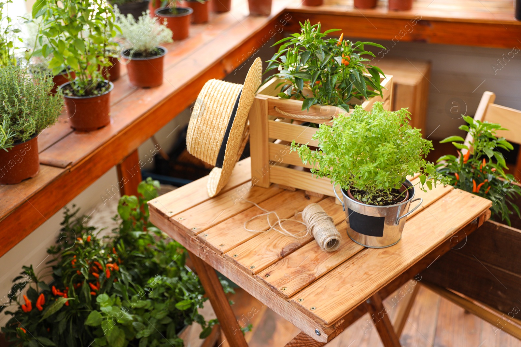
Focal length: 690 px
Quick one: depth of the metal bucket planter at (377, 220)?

I'd say 134.1 cm.

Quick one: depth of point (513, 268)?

I'd say 161.8 cm.

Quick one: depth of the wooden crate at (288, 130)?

I'd say 151.0 cm.

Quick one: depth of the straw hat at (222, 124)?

I'd say 149.5 cm.

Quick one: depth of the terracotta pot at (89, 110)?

I'd say 173.5 cm.

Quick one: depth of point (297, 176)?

I'd say 154.4 cm.

